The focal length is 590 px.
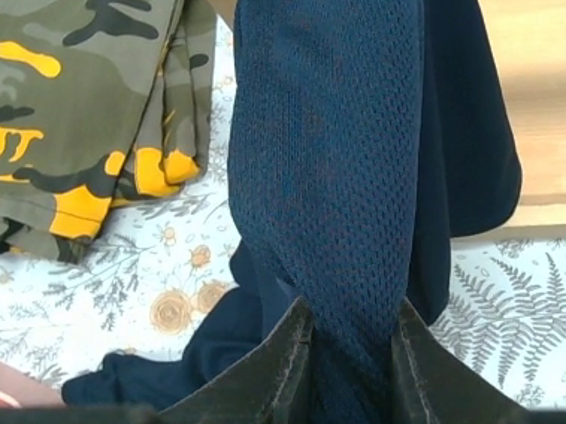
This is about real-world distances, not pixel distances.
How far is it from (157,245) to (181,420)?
48.6 cm

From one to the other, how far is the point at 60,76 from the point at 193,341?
0.276 meters

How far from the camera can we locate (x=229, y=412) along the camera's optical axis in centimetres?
7.7

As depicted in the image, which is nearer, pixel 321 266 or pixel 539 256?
pixel 321 266

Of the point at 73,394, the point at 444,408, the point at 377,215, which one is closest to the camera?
the point at 444,408

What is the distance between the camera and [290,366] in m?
0.099

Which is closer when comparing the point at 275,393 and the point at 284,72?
the point at 275,393

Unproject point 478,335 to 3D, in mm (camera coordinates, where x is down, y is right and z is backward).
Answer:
(97, 154, -444)

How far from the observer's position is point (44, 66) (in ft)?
1.914

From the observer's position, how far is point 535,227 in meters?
0.407

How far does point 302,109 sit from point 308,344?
53 millimetres

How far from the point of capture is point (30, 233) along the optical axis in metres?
0.549

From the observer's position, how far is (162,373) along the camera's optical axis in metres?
0.503

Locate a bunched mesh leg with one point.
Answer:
(359, 156)

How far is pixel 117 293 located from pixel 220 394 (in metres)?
0.489

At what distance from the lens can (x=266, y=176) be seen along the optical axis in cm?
13.3

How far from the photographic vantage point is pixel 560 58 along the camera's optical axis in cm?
46.8

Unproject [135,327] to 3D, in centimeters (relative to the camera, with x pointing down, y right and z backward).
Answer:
(10.3, -13.0, -53.9)
